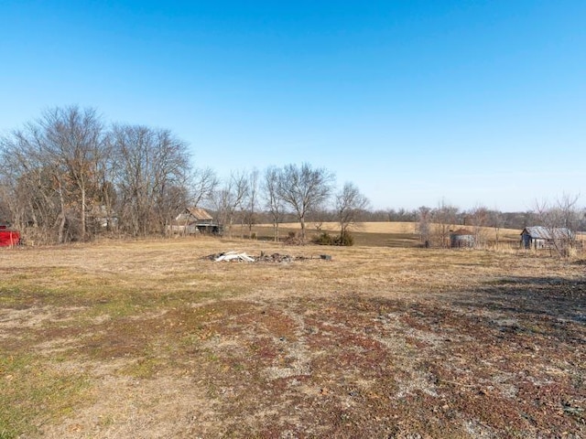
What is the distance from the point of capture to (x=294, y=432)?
115 inches

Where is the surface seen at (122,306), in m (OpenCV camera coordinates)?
(-3.64, 1.86, 7.38)

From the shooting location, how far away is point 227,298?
27.2ft

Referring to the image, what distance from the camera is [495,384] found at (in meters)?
3.76

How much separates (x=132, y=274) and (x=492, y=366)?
11.1 m

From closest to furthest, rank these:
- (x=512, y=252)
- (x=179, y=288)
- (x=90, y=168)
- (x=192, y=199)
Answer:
(x=179, y=288), (x=512, y=252), (x=90, y=168), (x=192, y=199)

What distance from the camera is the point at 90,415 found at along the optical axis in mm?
3178

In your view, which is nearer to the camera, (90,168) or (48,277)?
(48,277)

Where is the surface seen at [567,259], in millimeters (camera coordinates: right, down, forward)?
(12937, 1879, 16328)

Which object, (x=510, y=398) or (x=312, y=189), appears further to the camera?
(x=312, y=189)

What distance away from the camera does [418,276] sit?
39.0 feet

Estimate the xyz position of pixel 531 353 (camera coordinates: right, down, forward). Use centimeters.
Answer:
(320, 180, 464)

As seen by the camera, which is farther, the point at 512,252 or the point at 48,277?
the point at 512,252

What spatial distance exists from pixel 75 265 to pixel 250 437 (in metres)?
14.1

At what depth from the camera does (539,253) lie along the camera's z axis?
19.2m

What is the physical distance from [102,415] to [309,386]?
2024 mm

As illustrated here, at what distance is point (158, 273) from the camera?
12.4 metres

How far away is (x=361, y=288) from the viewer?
9727 millimetres

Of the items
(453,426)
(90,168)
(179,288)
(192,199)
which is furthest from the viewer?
(192,199)

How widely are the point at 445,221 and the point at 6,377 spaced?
114 feet

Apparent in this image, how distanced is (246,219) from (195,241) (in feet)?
62.1

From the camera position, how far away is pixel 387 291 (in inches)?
365

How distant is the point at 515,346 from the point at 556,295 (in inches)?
199
